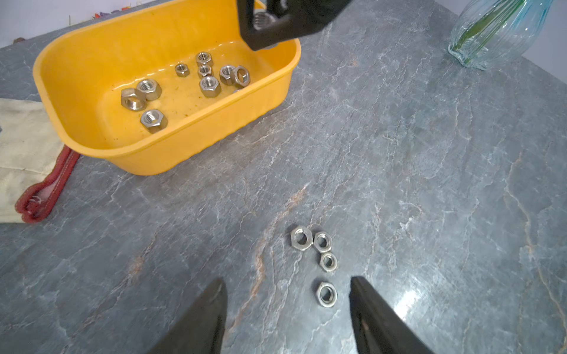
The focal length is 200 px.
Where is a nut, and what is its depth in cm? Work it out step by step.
Location: (133, 97)
Edges: (133, 88), (133, 110)
Apparent span = 110 - 88 = 22 px
True span ≈ 2.5 cm
Depth = focal length × true span / apparent span = 200 × 2.5 / 22 = 22.7 cm
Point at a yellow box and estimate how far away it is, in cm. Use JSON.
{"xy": [97, 60], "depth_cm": 22.9}
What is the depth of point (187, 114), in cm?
25.5
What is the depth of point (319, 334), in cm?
17.6
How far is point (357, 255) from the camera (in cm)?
20.7
